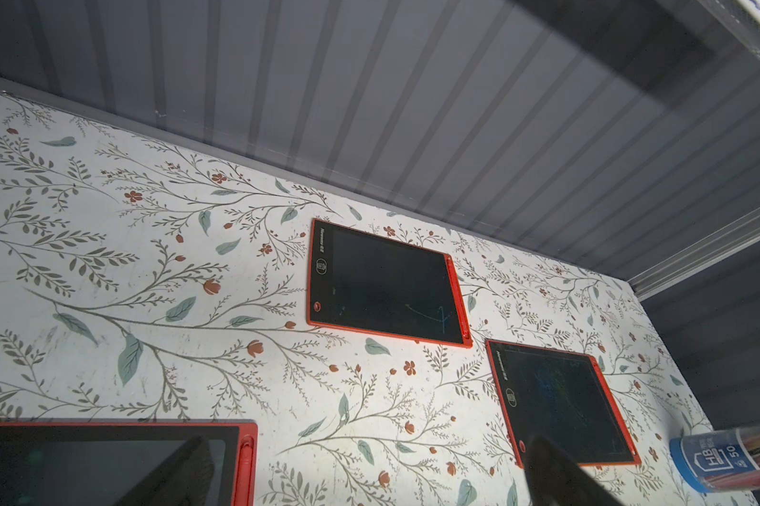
Can you tell me the distance from the gripper's fingers to the red tablet at (383, 286)? approximately 32.1 cm
